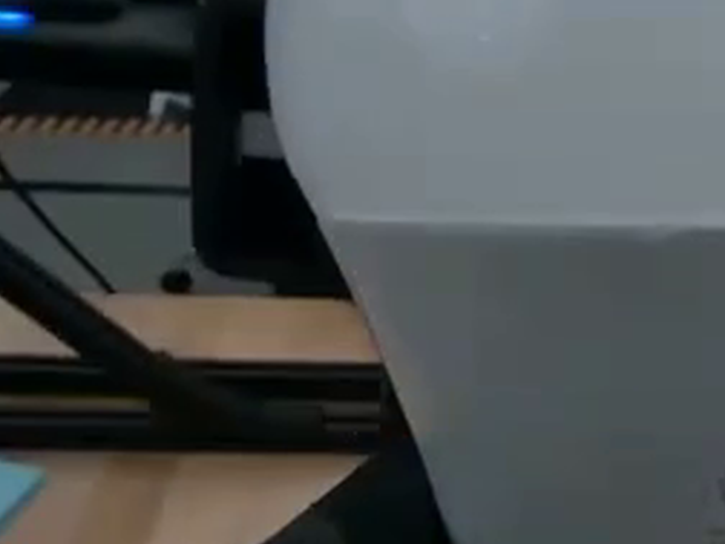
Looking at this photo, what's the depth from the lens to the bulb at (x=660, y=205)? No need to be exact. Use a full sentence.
The bulb at (x=660, y=205) lies at roughly 5 cm from the camera.
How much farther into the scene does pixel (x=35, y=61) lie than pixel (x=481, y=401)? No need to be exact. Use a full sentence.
How much farther pixel (x=35, y=61) is than pixel (x=481, y=401) from the camera: 89 cm.
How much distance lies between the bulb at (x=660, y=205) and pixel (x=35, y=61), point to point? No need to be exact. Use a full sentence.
The bulb at (x=660, y=205) and pixel (x=35, y=61) sit about 98 cm from each other.
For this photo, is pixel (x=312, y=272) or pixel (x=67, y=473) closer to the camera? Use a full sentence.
When pixel (x=312, y=272) and pixel (x=67, y=473) are compared by distance to the camera, the closer is pixel (x=312, y=272).
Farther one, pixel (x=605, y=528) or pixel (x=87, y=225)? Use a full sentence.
Out of pixel (x=605, y=528) and pixel (x=87, y=225), the one further from the camera is pixel (x=87, y=225).
